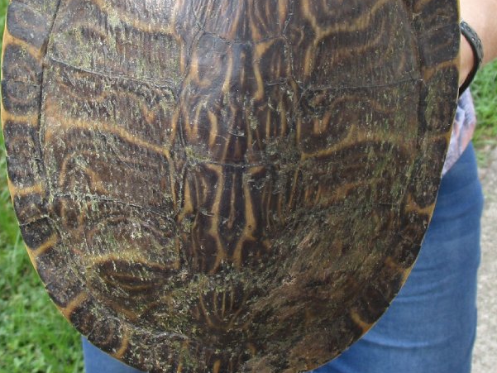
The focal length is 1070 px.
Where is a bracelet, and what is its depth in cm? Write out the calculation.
Position in the image: (475, 53)
Endpoints: (459, 96), (471, 26)
Span in the image = sqrt((471 - 459)**2 + (96 - 26)**2) = 71 px
Real span ~ 4.4 cm
Distance = focal length * real span / span in the image = 1070 * 4.4 / 71 = 66.3 cm
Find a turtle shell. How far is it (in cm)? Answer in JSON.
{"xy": [229, 83], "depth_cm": 56.1}
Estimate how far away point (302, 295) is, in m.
0.617
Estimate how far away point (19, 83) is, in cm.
63.1
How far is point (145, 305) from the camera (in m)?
0.630
